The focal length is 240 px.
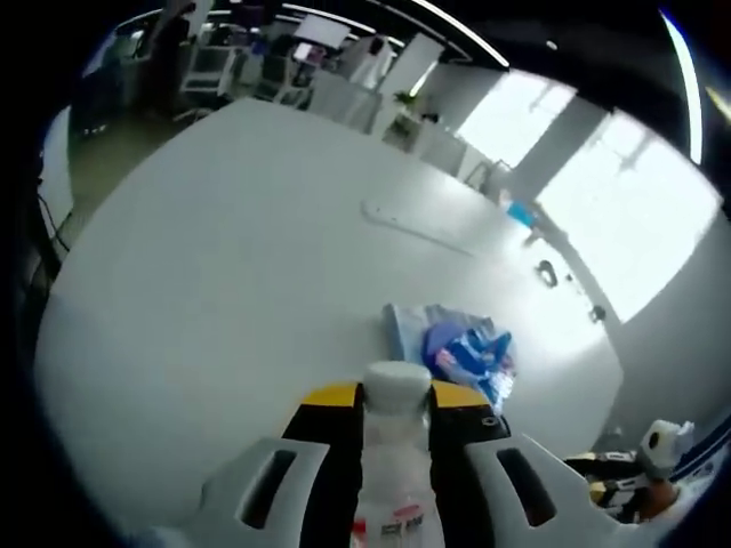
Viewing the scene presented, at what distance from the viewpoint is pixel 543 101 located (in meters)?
2.195

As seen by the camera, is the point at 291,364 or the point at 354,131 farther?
the point at 354,131

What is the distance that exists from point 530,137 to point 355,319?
354.9 cm

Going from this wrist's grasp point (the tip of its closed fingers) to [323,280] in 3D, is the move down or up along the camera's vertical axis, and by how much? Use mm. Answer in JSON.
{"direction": "up", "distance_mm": 50}

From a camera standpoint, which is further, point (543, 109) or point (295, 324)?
point (543, 109)

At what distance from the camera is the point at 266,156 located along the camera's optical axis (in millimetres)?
392

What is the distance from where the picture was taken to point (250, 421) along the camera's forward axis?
14.8 cm

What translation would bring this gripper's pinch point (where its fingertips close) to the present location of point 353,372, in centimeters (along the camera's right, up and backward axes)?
(-3.0, -4.1, -10.3)

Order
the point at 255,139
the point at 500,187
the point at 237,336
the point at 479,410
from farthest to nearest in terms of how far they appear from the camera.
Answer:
the point at 500,187 > the point at 255,139 > the point at 237,336 > the point at 479,410

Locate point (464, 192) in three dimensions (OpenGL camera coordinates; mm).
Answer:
(330, 373, -956)

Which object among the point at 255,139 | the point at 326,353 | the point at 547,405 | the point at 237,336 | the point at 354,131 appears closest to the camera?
the point at 237,336

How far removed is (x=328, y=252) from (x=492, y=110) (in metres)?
4.226

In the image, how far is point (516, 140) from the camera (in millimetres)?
2651

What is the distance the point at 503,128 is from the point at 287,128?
11.806 feet

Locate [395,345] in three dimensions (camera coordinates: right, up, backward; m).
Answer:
(0.010, -0.070, -0.255)

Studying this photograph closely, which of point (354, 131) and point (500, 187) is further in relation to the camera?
point (500, 187)

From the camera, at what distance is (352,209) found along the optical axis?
414mm

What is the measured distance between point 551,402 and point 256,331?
513 mm

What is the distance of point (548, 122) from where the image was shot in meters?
2.184

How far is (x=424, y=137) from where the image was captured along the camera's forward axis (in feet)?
4.369

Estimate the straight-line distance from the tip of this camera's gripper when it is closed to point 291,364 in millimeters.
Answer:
116

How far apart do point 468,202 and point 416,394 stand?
90.7 cm

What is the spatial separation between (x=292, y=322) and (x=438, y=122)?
11.439ft

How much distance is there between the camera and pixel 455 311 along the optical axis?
351mm

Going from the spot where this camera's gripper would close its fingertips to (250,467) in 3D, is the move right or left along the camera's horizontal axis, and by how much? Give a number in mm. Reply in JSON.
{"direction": "left", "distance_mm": 36}

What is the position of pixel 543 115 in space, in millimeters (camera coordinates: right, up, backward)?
(2141, 2248, -2243)

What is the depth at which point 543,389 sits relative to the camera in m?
0.367
